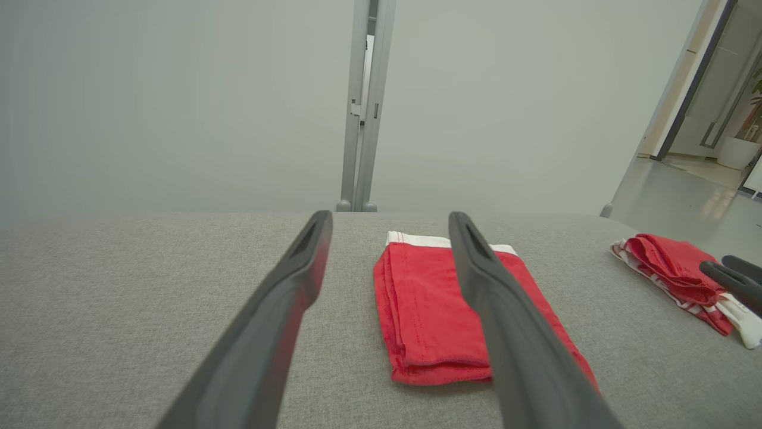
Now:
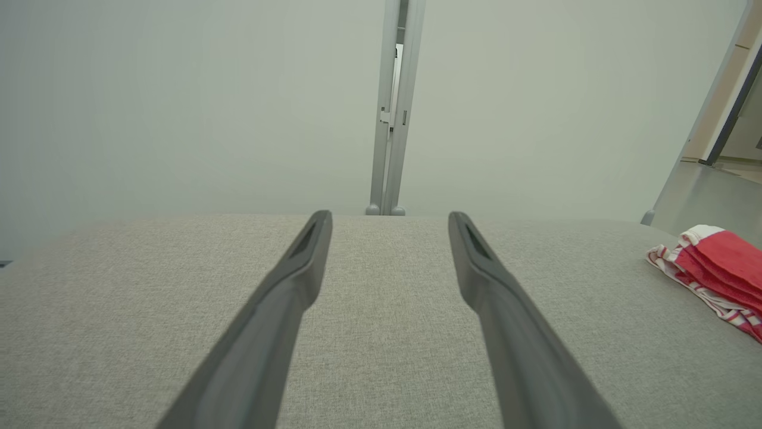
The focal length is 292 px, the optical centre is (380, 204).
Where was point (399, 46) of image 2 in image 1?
[369, 38]
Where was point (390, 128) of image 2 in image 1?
[361, 122]
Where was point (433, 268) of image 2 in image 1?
hidden
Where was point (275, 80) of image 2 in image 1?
[238, 68]
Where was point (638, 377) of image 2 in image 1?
[609, 369]
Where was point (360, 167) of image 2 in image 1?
[330, 162]
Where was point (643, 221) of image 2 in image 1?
[602, 214]
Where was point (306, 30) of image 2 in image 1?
[271, 16]
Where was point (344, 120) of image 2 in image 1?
[313, 112]
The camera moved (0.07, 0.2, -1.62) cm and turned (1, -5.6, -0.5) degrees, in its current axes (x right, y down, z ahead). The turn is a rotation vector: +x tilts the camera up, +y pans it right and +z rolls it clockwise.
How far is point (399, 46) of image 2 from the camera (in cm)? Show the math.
Match in image 1: (369, 38)
Lens distortion: small
With the camera's turn undone = (369, 38) rotated by (-1, 5.6, 0.5) degrees = (399, 45)
Parallax in y = 45 - 46 = -1 px, too small to triangulate
Estimated depth ≈ 66.4 cm
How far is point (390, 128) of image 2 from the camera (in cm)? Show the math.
Match in image 1: (361, 122)
Lens distortion: small
With the camera's turn undone = (361, 122) rotated by (-1, 5.6, 0.5) degrees = (390, 128)
Parallax in x = 390 - 390 = 0 px, too small to triangulate
Estimated depth ≈ 73.6 cm
